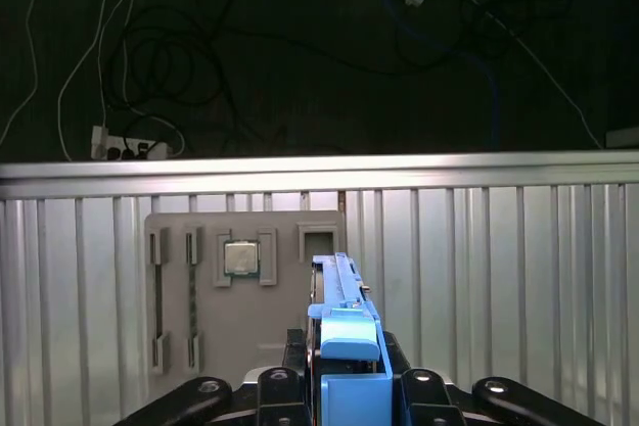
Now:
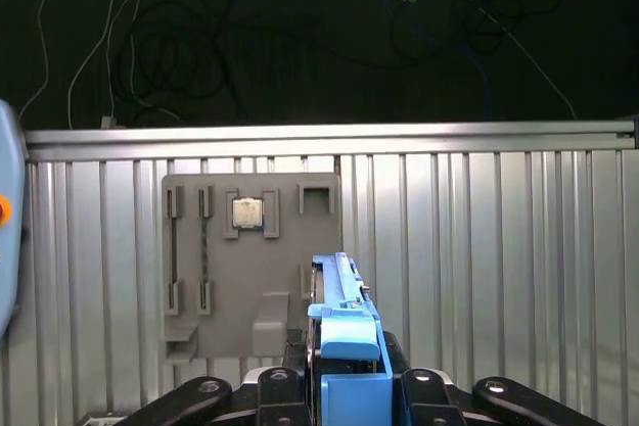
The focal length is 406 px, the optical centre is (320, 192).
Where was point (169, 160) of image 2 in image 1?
[153, 197]
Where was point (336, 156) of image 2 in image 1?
[341, 192]
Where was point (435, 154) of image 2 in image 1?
[451, 189]
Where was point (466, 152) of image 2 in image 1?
[486, 187]
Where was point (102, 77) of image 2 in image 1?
[94, 84]
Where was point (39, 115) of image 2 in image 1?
[28, 125]
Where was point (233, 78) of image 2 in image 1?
[230, 85]
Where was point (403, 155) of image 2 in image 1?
[415, 190]
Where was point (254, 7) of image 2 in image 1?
[251, 11]
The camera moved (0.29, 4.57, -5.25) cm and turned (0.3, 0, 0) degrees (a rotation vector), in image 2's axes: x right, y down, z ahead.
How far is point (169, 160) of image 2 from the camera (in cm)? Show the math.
In image 1: (153, 197)
Lens distortion: small
Corrected for the turn = (153, 197) rotated by (-0.3, 0, 0) degrees = (153, 199)
Parallax in y = 199 - 160 = 39 px
Pixels from centre = 199 - 192 = 7 px
Depth = (focal length × move down - pixels from centre × move ahead) / parallax = (406 × 4.57 - 7 × (-5.25)) / 39 = (1855.42 - (-36.75)) / 39 = 1892.17 / 39 = 48.5 cm
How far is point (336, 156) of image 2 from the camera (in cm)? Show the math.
In image 1: (341, 192)
Lens distortion: small
Corrected for the turn = (341, 192) rotated by (-0.3, 0, 0) degrees = (341, 194)
Parallax in y = 194 - 156 = 38 px
Pixels from centre = 194 - 192 = 2 px
Depth = (focal length × move down - pixels from centre × move ahead) / parallax = (406 × 4.57 - 2 × (-5.25)) / 38 = (1855.42 - (-10.5)) / 38 = 1865.92 / 38 = 49.1 cm
